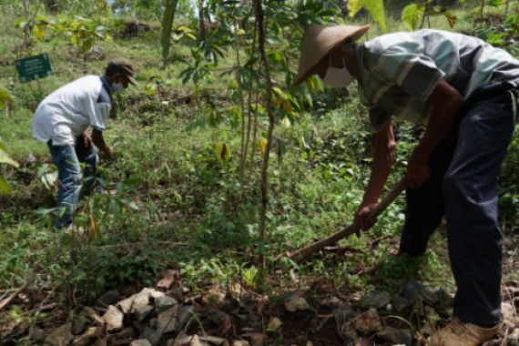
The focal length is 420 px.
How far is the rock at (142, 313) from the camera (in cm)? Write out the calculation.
Edges: (136, 318), (152, 305)
Actual size ≈ 10.0 cm
Size in pixels = √((152 - 136)² + (318 - 305)²) = 21 px
Distance = focal length × actual size / size in pixels = 420 × 10.0 / 21 = 200.0 cm
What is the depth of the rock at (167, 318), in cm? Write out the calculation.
Edges: (179, 304), (157, 329)
Actual size ≈ 15.1 cm
Size in pixels = √((179 - 157)² + (329 - 304)²) = 33 px
Distance = focal length × actual size / size in pixels = 420 × 15.1 / 33 = 192.2 cm
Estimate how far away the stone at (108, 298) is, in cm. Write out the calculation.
Edges: (95, 303), (120, 294)
Actual size ≈ 13.1 cm
Size in pixels = √((120 - 95)² + (303 - 294)²) = 27 px
Distance = focal length × actual size / size in pixels = 420 × 13.1 / 27 = 203.8 cm
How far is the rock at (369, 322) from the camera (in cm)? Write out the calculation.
Edges: (354, 328), (380, 316)
Actual size ≈ 12.0 cm
Size in pixels = √((380 - 354)² + (328 - 316)²) = 29 px
Distance = focal length × actual size / size in pixels = 420 × 12.0 / 29 = 173.8 cm
